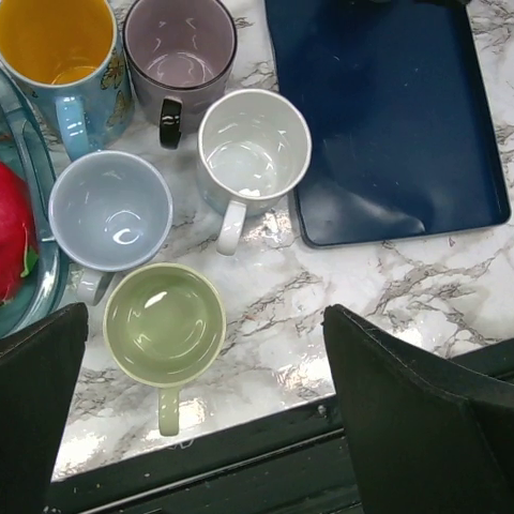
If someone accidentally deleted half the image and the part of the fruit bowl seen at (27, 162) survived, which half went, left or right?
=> right
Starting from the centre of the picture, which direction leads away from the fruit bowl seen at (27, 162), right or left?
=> right
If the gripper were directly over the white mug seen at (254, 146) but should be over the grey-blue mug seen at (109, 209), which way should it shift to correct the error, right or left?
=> left
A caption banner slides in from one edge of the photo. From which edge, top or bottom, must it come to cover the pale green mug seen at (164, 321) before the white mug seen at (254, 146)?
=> bottom
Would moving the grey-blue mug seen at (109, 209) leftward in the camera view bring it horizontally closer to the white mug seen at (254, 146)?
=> no
